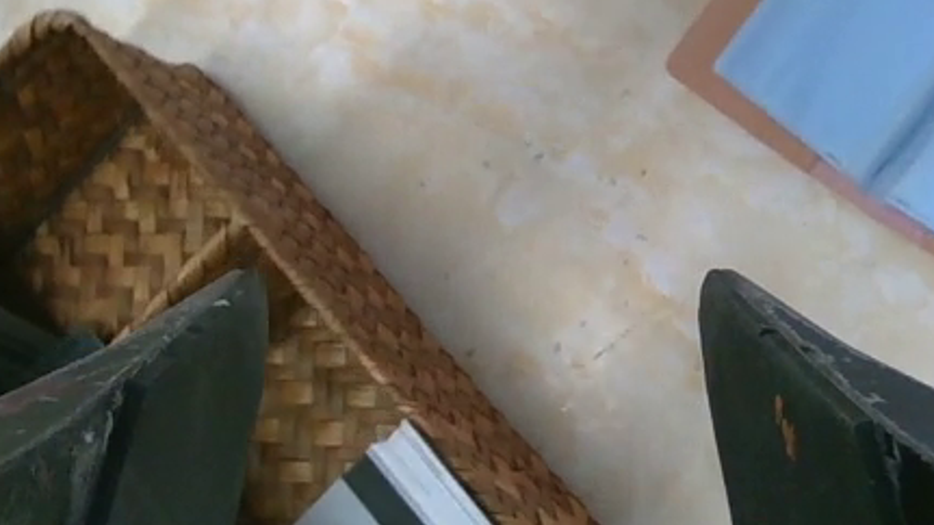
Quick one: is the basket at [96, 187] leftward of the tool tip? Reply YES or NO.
YES.
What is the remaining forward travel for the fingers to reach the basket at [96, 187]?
Around 160 millimeters to go.
